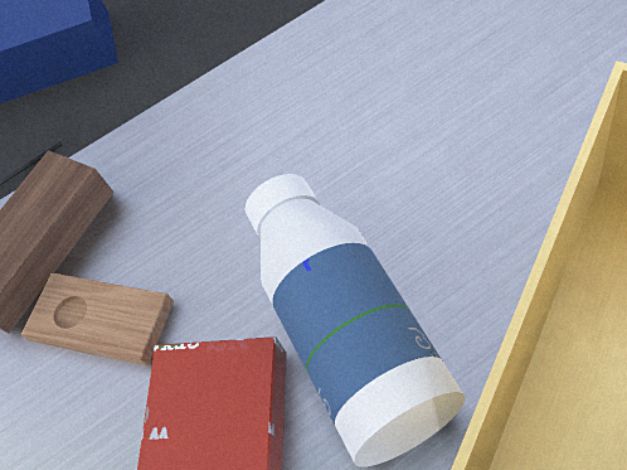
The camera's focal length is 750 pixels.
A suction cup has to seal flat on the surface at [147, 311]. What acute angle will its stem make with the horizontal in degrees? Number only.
90

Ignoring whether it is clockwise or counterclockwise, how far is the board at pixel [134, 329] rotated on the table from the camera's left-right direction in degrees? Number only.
16

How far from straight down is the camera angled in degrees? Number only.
32

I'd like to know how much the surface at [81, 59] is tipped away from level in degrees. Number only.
90

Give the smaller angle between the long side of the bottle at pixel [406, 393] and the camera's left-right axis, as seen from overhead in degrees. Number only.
64

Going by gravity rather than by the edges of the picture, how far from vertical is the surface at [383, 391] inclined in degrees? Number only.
84

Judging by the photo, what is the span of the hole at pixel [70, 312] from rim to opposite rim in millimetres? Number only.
15

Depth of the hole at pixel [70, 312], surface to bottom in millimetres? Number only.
3

